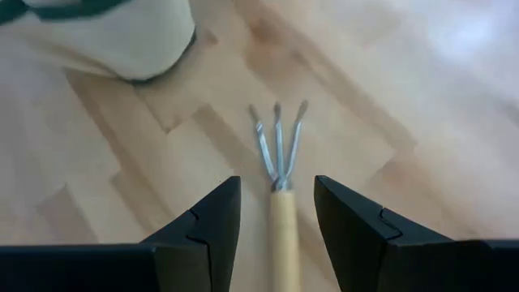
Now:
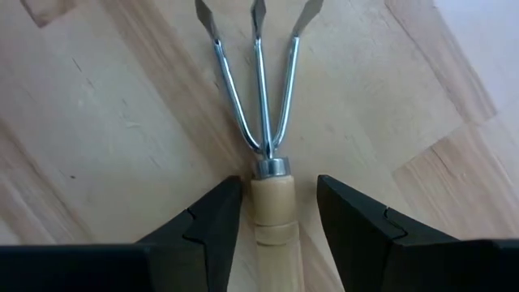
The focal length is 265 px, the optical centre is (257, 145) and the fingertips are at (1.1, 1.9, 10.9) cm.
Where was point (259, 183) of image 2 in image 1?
[274, 195]
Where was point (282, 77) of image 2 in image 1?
[292, 143]
